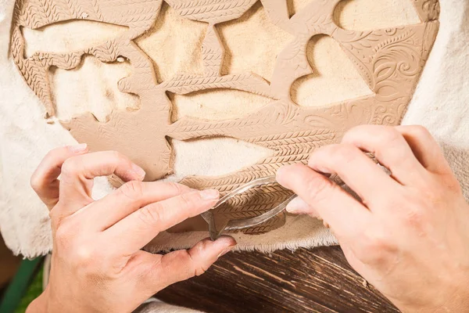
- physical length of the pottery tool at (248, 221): 9 centimetres.
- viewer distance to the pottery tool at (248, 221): 36 centimetres.
